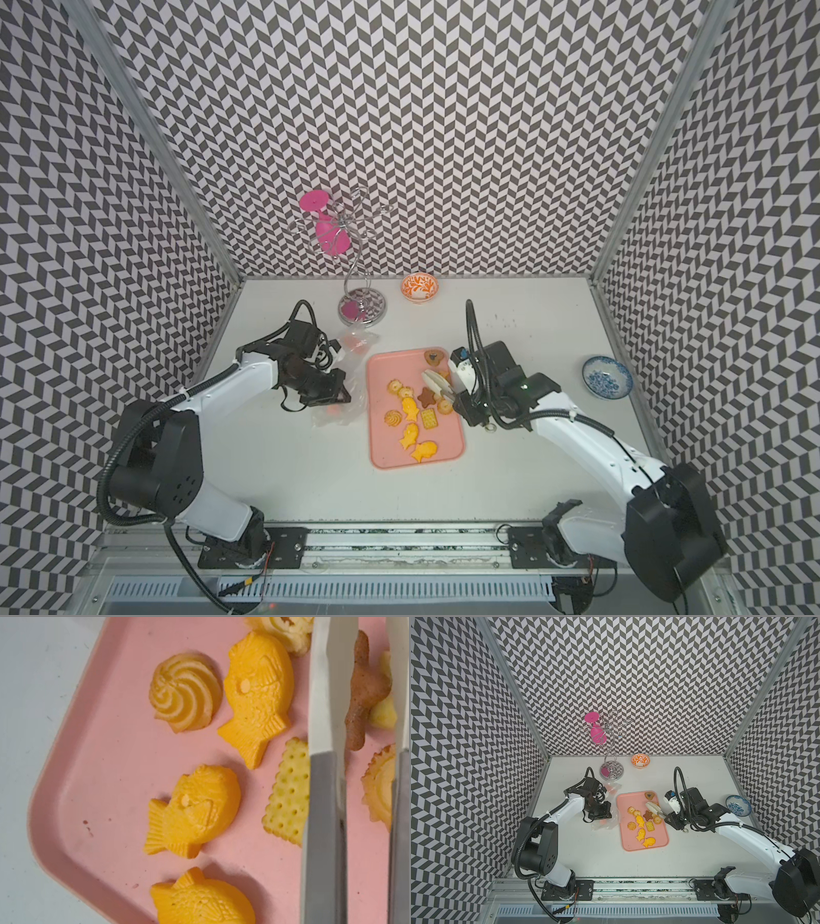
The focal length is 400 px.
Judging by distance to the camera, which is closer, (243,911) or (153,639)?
(243,911)

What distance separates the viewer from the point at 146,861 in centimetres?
25.0

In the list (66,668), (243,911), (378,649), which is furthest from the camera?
(66,668)

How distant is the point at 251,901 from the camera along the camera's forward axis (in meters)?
0.214

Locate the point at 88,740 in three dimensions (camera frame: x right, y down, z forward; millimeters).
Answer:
(-65, -17, 279)

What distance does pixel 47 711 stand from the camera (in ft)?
0.977

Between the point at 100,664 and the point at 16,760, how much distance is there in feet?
0.272

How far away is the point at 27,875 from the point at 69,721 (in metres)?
0.093

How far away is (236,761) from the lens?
0.738ft

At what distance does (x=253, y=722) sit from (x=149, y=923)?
0.120m

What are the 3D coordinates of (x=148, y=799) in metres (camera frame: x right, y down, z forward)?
(-0.028, 0.015, 0.252)

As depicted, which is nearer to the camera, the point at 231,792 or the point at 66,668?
the point at 231,792

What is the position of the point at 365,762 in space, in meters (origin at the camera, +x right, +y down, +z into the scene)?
(0.080, -0.004, 0.188)

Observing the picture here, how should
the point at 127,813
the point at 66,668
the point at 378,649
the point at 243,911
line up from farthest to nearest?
the point at 66,668
the point at 127,813
the point at 243,911
the point at 378,649

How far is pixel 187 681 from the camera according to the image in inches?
9.28

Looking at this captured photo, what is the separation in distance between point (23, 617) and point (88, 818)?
0.455 ft

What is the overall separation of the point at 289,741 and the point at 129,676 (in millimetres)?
112

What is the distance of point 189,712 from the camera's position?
23.4cm

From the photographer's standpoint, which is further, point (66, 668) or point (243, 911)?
point (66, 668)

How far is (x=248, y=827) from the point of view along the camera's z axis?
0.715ft

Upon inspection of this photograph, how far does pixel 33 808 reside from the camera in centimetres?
28.9

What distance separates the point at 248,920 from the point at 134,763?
0.109 m

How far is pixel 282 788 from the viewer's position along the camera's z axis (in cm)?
20.2
